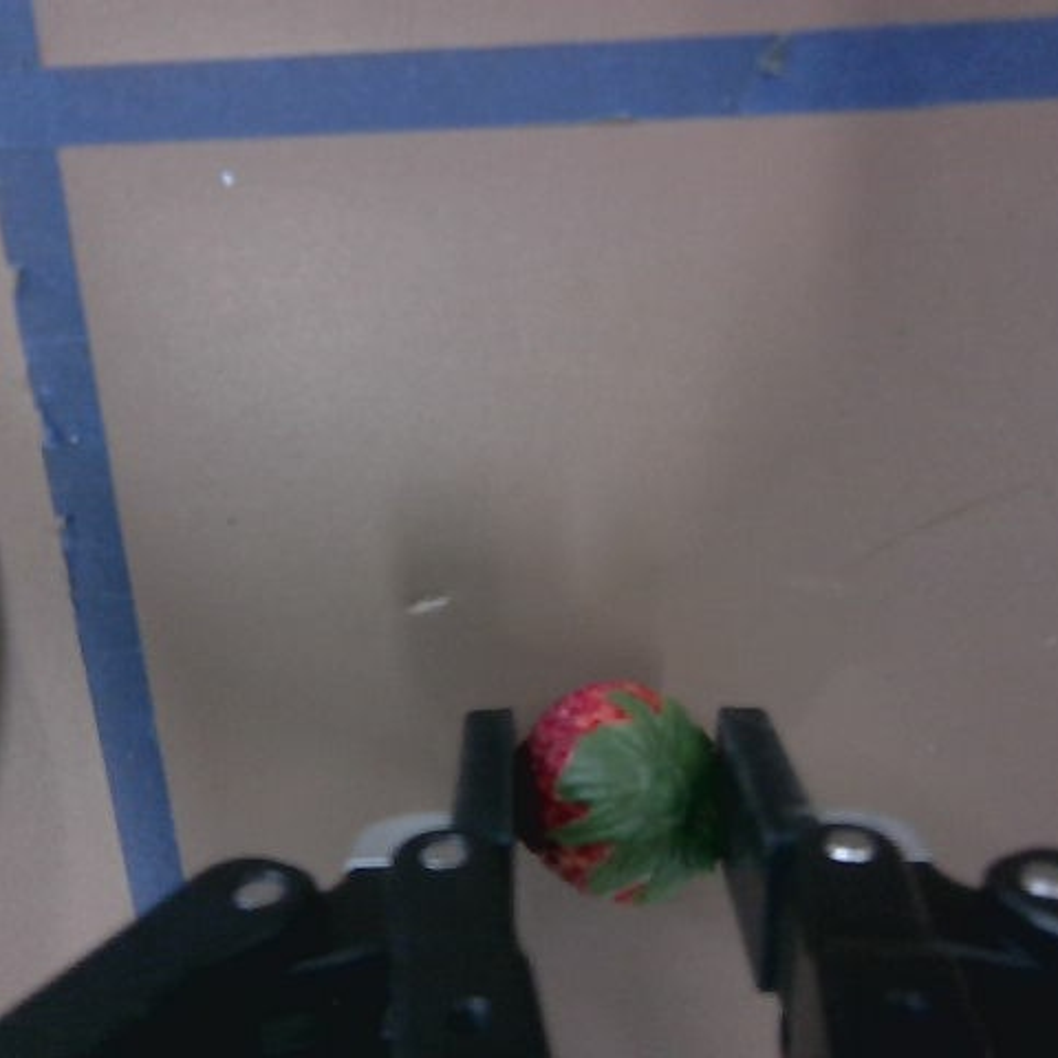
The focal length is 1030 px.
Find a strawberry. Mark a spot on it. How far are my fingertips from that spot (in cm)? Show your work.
Where the fingertips would meet: pixel (618, 775), depth ≈ 15.9 cm
Strawberry: pixel (620, 790), depth ≈ 14.2 cm
Forward = object depth - fingertip depth = 14.2 - 15.9 = -1.7 cm
Right of the fingertips ≈ -0.1 cm
Down from the fingertips ≈ -0.2 cm
Straight-line distance = √(forward² + right² + down²) = √((-1.7)² + (-0.1)² + (-0.2)²) = 1.7 cm
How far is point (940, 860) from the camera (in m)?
0.172
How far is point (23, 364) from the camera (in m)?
0.147
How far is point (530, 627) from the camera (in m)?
0.159
